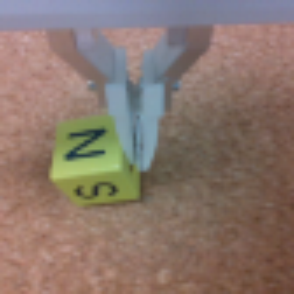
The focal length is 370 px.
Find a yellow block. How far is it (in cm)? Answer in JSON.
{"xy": [89, 166], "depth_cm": 16.6}
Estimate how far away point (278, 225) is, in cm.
18.4
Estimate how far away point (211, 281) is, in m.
0.17
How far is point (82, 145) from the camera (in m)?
0.17
